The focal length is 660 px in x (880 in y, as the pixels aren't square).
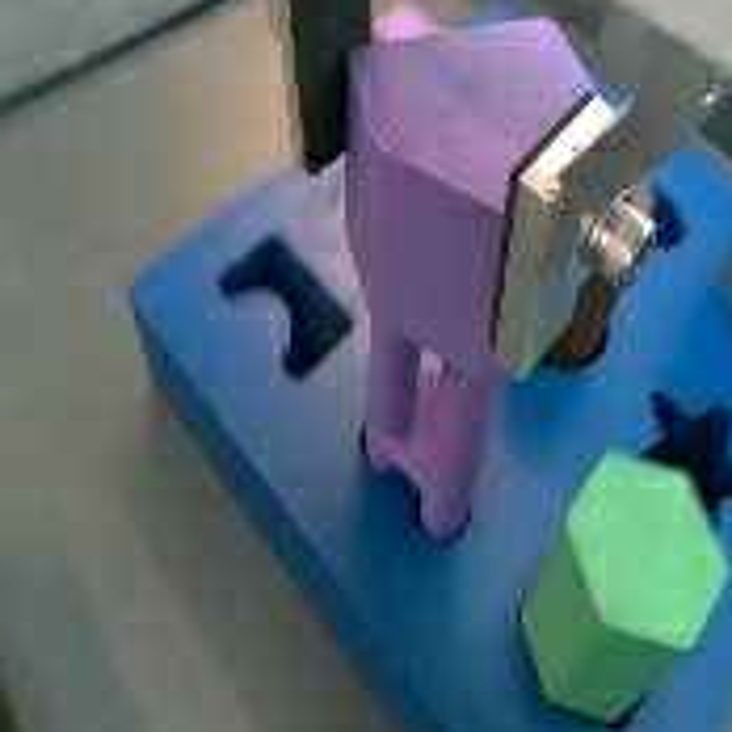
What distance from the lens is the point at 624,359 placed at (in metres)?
0.250

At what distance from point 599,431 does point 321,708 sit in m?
0.126

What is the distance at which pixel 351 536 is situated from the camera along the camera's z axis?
21.5cm

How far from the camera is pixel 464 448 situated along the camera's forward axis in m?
0.185

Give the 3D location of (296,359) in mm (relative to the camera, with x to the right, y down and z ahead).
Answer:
(-31, -2, 296)

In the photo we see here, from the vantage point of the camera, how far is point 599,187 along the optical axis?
0.103m

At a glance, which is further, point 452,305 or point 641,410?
point 641,410

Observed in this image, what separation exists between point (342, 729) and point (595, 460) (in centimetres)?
11.5

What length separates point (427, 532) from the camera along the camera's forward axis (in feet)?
0.702

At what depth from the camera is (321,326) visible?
0.906 feet

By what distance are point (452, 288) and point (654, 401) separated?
0.139m

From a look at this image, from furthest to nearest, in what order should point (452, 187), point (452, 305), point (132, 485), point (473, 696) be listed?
point (132, 485) → point (473, 696) → point (452, 305) → point (452, 187)

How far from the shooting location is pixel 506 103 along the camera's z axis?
0.454 ft

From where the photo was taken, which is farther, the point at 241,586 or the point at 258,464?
the point at 241,586

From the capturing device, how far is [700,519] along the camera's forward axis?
165mm

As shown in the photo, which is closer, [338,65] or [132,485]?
[338,65]

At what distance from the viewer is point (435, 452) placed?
7.55 inches

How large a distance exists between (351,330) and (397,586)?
0.082m

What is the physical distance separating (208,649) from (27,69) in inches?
10.75

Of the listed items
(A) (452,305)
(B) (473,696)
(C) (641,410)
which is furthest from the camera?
(C) (641,410)

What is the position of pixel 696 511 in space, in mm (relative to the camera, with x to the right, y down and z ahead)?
(86, 28, 166)

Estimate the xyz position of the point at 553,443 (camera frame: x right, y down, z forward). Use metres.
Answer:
(0.067, 0.021, 0.233)

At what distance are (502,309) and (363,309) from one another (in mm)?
131
